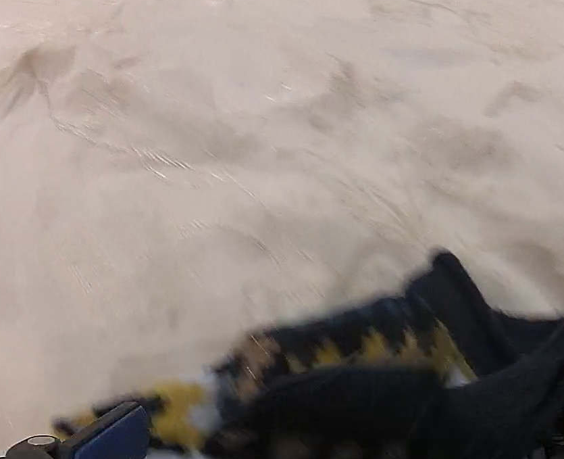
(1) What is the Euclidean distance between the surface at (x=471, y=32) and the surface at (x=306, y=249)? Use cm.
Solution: 21.3 centimeters.
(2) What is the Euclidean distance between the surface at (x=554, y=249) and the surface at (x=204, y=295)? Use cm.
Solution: 14.1 centimeters.
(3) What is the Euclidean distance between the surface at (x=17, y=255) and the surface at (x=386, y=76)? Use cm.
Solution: 19.9 centimeters.
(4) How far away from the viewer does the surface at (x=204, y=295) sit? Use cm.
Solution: 17.9 centimeters.
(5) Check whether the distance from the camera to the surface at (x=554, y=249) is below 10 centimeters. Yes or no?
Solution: No.
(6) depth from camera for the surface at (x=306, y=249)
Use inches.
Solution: 7.5 inches.
